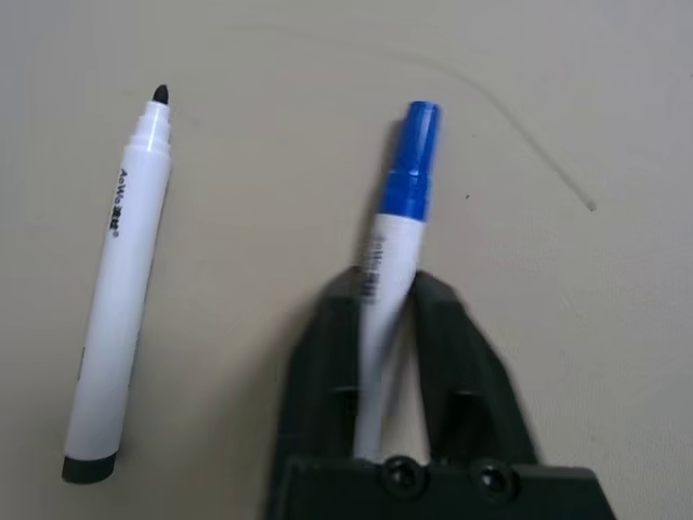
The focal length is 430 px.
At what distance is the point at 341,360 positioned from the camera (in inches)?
3.56

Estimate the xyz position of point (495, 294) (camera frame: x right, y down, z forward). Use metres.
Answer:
(0.051, 0.011, 0.146)

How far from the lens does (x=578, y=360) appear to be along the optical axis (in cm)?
14.2

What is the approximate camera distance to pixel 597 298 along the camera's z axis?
141mm

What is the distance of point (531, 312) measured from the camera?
144 mm

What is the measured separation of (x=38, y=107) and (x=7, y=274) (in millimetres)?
63

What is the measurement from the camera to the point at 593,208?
0.471ft

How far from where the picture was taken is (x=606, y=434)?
5.57 inches

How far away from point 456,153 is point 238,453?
13.3cm

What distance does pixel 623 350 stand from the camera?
0.140 m

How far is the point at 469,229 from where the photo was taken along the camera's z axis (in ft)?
0.481

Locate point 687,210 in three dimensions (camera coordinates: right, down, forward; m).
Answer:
(0.114, -0.017, 0.142)

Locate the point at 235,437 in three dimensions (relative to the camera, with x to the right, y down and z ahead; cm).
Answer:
(-4.0, 6.3, 15.5)

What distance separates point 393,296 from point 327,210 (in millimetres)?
45

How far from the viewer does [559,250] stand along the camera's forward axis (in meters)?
0.143

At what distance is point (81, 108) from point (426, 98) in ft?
0.412

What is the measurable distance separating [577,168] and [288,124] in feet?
0.333

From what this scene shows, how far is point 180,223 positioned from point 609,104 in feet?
0.510
